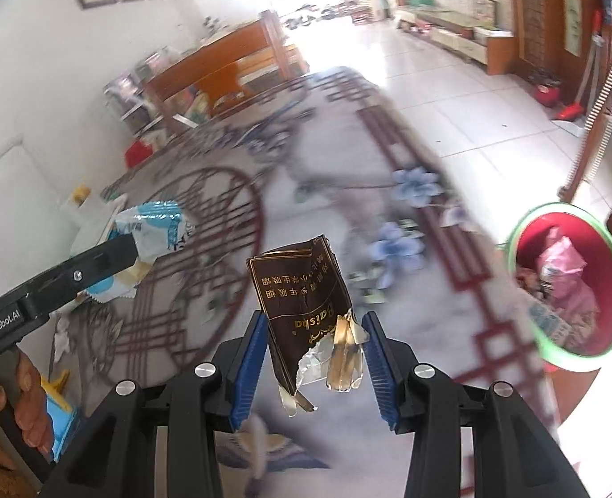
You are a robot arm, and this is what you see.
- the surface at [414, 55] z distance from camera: 213.4 centimetres
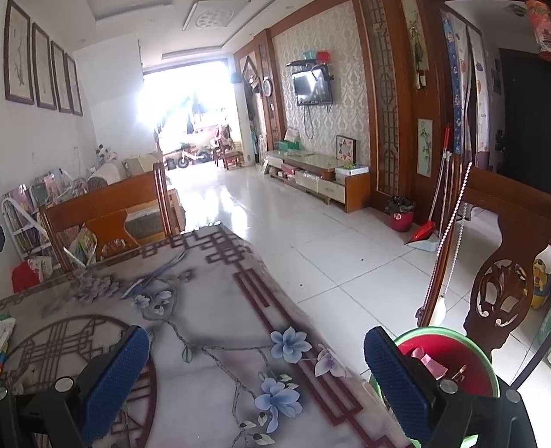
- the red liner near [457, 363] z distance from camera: 38.1 centimetres
